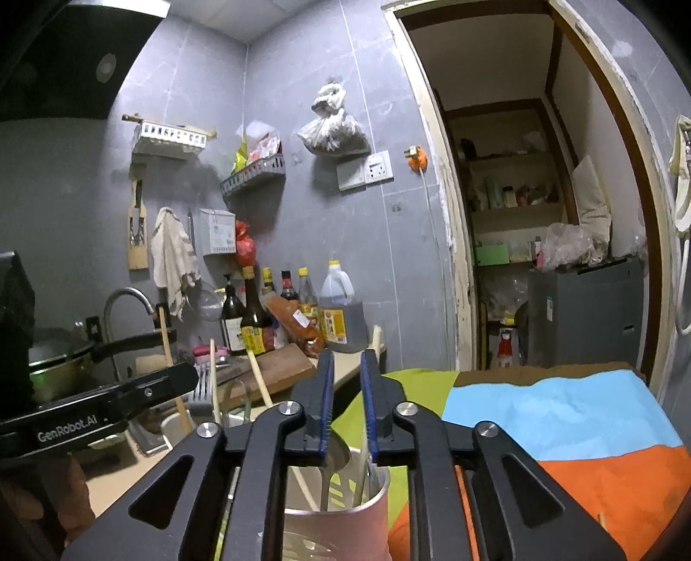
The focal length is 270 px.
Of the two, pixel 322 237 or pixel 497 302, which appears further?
pixel 497 302

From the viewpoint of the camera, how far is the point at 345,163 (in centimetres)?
73.6

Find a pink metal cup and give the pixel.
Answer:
[341,527]

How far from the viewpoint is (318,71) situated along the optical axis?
2.451ft

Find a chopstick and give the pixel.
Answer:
(375, 345)

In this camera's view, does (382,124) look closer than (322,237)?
Yes

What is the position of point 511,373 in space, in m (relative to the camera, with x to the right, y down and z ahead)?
(0.295, 0.149, 0.380)

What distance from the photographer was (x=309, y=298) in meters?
0.855

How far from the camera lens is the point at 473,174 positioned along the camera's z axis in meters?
1.650

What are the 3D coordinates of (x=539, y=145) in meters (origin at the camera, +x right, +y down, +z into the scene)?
(1.419, -1.032, 1.315)

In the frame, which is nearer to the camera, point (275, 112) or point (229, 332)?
point (229, 332)

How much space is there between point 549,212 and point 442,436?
6.757 ft

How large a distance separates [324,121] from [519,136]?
1671mm

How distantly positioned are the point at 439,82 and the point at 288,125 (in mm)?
1341

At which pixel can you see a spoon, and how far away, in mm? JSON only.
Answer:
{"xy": [335, 458], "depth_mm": 128}

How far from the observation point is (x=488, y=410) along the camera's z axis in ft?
0.950

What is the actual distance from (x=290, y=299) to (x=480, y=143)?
5.904 ft

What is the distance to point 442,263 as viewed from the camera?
2.134 feet

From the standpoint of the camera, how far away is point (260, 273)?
976 millimetres

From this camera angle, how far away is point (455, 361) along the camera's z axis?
659 millimetres
